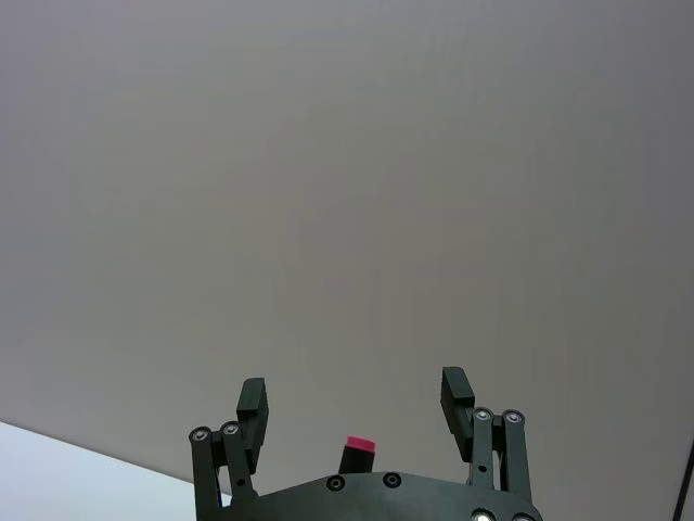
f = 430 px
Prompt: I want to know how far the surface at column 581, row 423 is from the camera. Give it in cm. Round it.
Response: 31

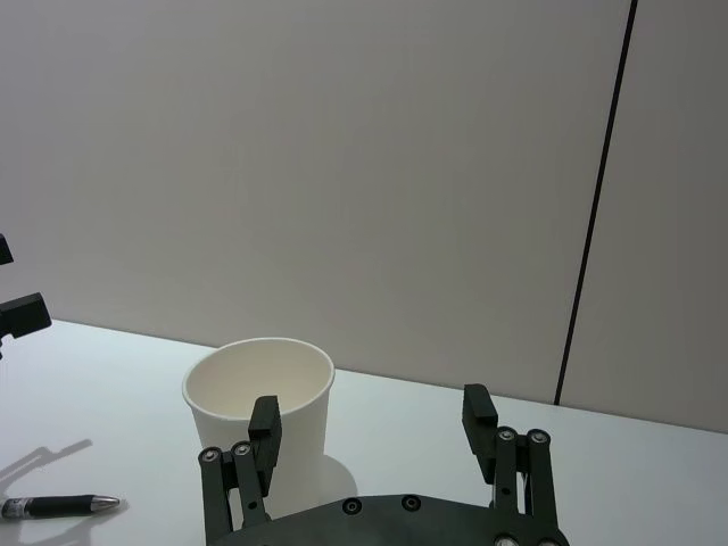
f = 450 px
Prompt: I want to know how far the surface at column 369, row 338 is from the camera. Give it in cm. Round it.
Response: 47

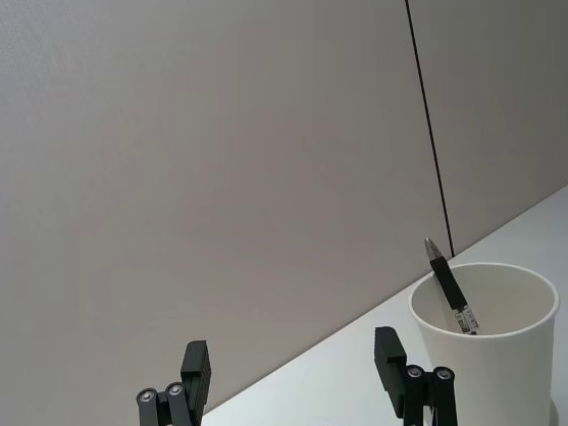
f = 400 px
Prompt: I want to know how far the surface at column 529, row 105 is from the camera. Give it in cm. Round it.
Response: 59

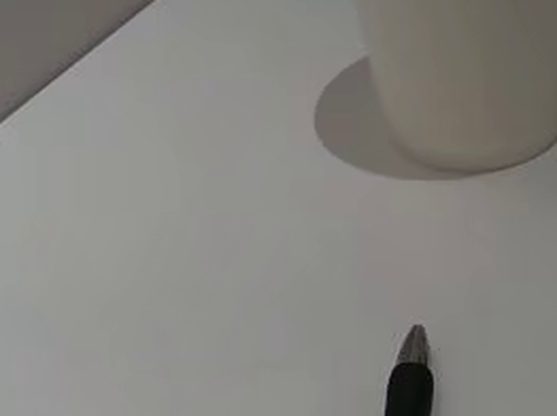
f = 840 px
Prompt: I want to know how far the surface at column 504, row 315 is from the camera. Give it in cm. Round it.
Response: 23

